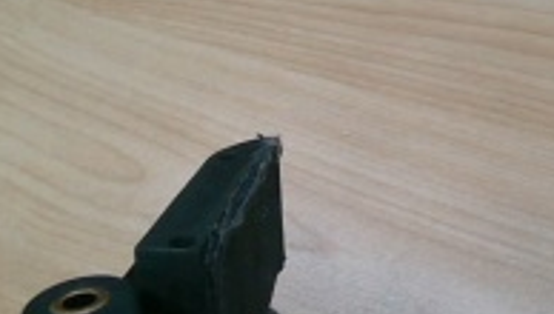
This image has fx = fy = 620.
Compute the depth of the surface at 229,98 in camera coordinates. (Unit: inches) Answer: 7 in
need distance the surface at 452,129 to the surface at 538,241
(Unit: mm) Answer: 38 mm
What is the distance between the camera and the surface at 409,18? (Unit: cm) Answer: 18 cm
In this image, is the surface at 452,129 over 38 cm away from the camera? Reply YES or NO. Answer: NO
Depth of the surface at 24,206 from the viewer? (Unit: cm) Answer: 16 cm
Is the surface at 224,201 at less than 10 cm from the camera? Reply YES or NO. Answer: YES
